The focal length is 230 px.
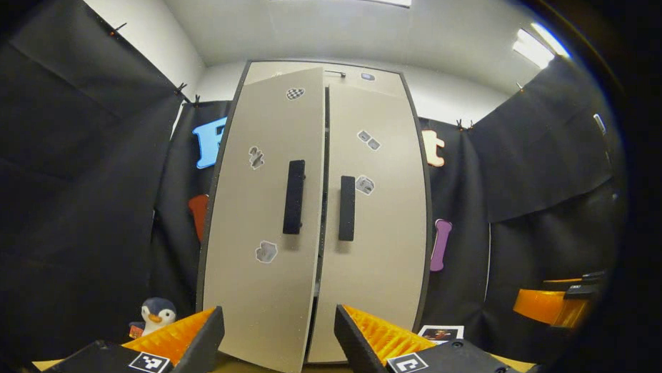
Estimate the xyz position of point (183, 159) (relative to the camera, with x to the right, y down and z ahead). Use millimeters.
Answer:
(-781, -186, 1043)

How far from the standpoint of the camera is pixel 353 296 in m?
0.39

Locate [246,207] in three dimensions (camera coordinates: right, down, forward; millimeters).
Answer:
(-162, 45, 418)

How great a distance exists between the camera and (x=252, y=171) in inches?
17.59

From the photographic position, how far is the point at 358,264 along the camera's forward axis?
41.3cm

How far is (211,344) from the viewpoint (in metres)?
0.09

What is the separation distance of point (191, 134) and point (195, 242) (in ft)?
2.35

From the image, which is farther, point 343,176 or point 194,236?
point 194,236

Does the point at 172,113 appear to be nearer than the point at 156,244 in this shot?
No

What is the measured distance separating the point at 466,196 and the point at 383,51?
1.84 metres

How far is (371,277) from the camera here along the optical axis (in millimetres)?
411

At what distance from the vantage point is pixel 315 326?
14.34 inches

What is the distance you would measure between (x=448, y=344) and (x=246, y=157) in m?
0.48

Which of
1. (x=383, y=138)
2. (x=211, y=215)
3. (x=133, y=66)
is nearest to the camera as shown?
(x=211, y=215)

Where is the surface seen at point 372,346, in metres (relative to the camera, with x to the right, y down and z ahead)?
(0.026, 0.086, 0.084)

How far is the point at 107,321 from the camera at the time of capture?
15.90 inches

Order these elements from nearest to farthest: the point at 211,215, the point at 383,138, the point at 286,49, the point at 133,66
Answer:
the point at 211,215, the point at 383,138, the point at 133,66, the point at 286,49

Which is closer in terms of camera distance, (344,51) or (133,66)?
(133,66)

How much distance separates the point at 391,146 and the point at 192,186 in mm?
997

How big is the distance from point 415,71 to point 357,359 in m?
2.33

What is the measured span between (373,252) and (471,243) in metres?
0.62

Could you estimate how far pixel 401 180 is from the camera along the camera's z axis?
0.49m

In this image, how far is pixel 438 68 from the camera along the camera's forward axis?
1910mm
